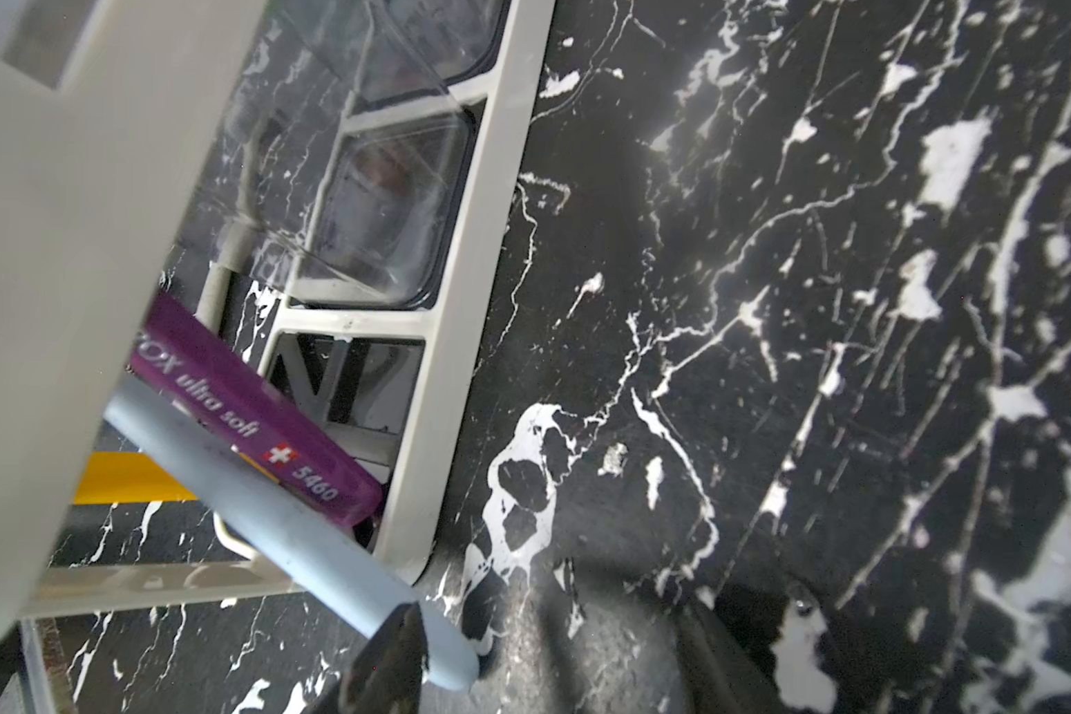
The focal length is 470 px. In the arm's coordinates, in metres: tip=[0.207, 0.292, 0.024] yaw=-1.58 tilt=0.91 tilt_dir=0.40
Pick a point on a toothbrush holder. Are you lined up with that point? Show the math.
Toothbrush holder: at (482, 265)
Going straight down, the gripper lands at: (583, 616)
Offset right in the picture ≈ -0.028 m
Offset up in the picture ≈ 0.089 m
Picture right, in the arm's axes = (cos(yaw), sin(yaw)) = (cos(-1.58), sin(-1.58)) = (-0.009, -1.000)
Picture up, in the arm's axes = (-sin(yaw), cos(yaw)) = (1.000, -0.009)
Move = offset right × picture right + offset up × picture up = -0.028 × (-0.009, -1.000) + 0.089 × (1.000, -0.009) = (0.089, 0.027) m
Goal = tip + move = (0.207, 0.292) + (0.089, 0.027) = (0.296, 0.319) m
Distance to move = √(0.089² + 0.027²) = 0.093 m
Lined up (within 0.02 m)? 0.093 ≥ 0.02, so no
